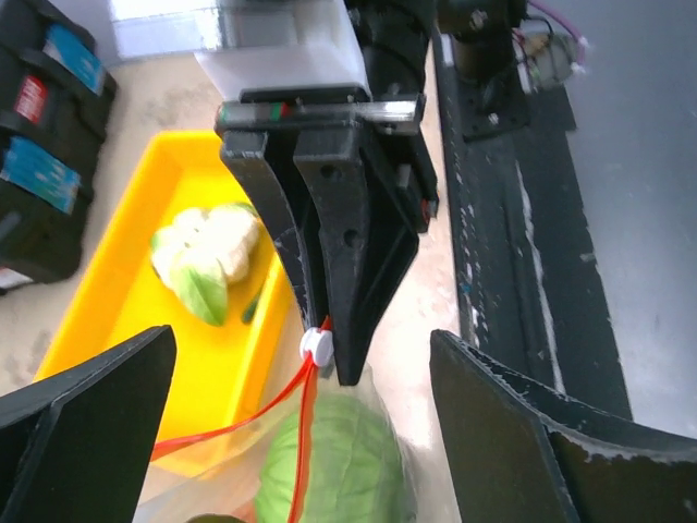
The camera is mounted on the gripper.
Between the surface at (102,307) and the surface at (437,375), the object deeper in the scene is the surface at (102,307).
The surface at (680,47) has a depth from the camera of 50.5 centimetres.
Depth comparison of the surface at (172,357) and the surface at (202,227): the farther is the surface at (202,227).
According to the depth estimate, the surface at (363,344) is 22.3 centimetres from the camera.
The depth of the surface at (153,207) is 59.4 centimetres.
